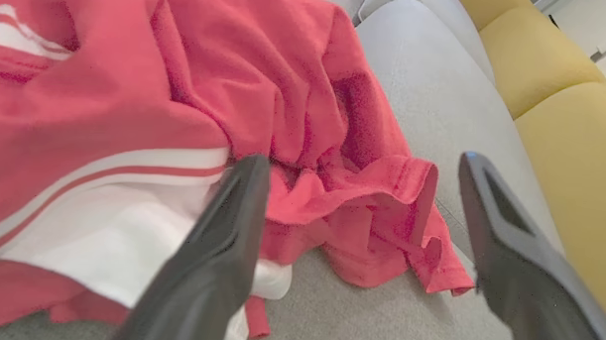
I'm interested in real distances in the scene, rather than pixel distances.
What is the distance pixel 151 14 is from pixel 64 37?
29 mm

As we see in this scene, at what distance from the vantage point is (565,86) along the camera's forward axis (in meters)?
1.603

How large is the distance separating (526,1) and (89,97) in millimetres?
2914

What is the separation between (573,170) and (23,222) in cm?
133.1

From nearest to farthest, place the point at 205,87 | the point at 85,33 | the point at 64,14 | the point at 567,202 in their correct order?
the point at 85,33 < the point at 64,14 < the point at 205,87 < the point at 567,202

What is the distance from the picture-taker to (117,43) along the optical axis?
0.153 m

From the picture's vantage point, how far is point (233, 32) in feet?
0.667

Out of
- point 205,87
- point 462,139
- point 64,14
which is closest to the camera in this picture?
point 64,14

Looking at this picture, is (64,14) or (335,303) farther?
(335,303)

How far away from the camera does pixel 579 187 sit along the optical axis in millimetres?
1144

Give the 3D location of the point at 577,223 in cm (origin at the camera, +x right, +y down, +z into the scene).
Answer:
(63.0, 12.6, 105.8)

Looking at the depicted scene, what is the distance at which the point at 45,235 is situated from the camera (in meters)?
0.151

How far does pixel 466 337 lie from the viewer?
35.7 cm

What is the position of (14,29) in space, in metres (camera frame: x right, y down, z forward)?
(-0.087, -0.043, 0.153)

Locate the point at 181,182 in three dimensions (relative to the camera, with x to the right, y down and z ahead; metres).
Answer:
(-0.043, 0.004, 0.184)

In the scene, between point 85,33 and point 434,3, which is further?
point 434,3

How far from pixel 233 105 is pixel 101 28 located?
66mm

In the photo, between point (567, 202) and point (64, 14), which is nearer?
point (64, 14)

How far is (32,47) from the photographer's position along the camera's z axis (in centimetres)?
15.4

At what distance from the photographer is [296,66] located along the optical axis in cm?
22.5

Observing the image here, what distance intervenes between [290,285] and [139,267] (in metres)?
0.085

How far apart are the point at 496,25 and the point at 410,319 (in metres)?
2.546

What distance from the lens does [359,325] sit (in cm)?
27.6
